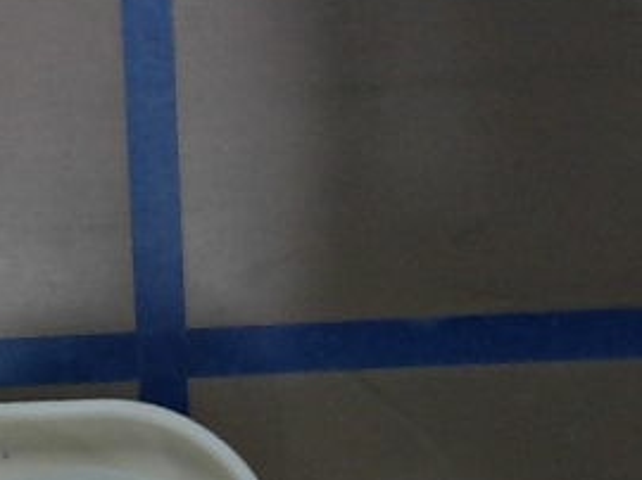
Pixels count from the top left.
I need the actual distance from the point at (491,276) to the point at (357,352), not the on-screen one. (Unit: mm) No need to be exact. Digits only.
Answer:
30
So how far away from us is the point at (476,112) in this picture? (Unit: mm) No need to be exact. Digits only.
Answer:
221
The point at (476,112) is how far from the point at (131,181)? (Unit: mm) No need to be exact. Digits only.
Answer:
68
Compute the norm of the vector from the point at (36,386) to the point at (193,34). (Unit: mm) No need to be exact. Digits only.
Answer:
76
